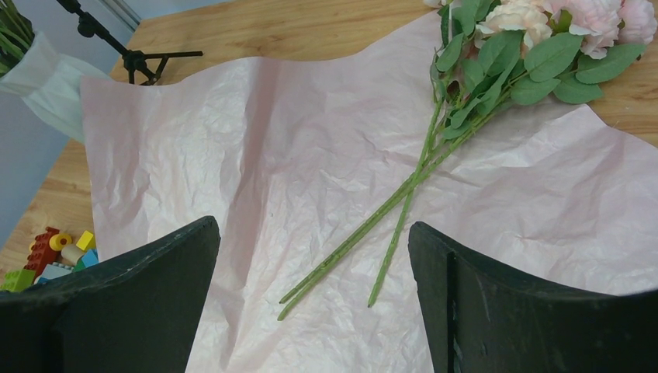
left or right from the gripper to the flower located at (642, 29): right
the vase distance (gripper tips): 0.33 metres
the flower located at (642, 29) depth along approach from the gripper tips: 0.22 metres
